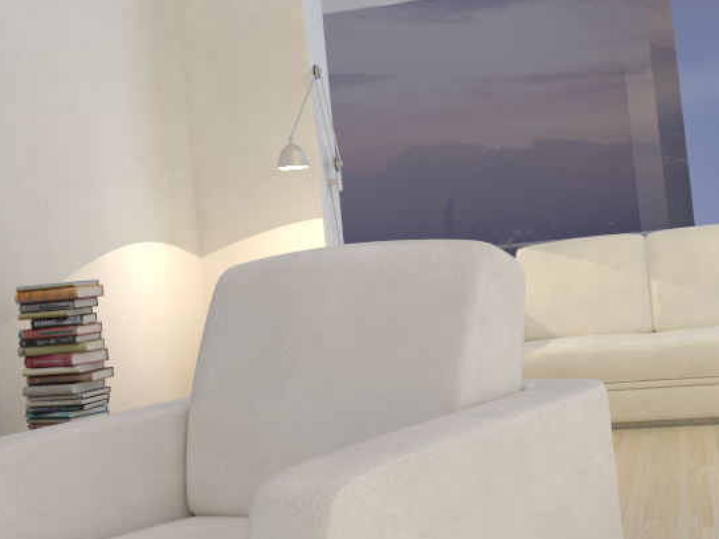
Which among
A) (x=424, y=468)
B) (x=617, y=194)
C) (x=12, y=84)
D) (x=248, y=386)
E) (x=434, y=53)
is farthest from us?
(x=617, y=194)

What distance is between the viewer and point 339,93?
519 inches

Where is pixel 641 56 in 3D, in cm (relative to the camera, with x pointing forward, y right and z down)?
(820, 197, -149)

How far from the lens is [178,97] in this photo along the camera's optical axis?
6213mm

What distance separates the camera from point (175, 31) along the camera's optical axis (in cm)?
625

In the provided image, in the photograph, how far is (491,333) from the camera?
1999 mm

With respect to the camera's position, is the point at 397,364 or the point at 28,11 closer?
the point at 397,364

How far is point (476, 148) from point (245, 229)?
8.01 m

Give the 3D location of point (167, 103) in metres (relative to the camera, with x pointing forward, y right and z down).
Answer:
(6.07, -1.00, -0.86)

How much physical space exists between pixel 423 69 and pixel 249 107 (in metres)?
7.69

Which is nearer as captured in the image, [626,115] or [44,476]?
[44,476]

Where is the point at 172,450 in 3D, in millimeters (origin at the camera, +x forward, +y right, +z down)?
(2257, -357, 346)

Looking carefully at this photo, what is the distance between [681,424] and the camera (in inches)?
203

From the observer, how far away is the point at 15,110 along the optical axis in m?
4.64

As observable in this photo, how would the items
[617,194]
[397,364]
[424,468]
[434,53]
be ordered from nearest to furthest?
[424,468] → [397,364] → [434,53] → [617,194]

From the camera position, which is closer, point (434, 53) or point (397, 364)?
point (397, 364)

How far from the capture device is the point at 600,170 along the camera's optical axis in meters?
14.6

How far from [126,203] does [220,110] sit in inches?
38.7

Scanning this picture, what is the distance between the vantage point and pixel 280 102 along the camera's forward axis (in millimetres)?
6173

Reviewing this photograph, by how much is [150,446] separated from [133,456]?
5 centimetres

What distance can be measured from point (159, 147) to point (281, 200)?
2.31ft

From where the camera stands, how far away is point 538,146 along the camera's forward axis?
1427 centimetres

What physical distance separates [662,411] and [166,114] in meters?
2.86
